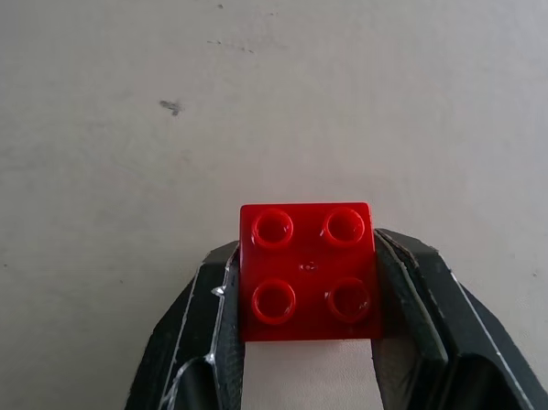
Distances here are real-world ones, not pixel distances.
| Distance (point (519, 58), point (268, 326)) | 0.157 m |
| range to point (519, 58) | 0.152 m |
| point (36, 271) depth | 0.111 m |
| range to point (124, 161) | 0.127 m |
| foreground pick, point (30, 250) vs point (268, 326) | point (268, 326) |
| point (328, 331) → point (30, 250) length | 0.098 m |
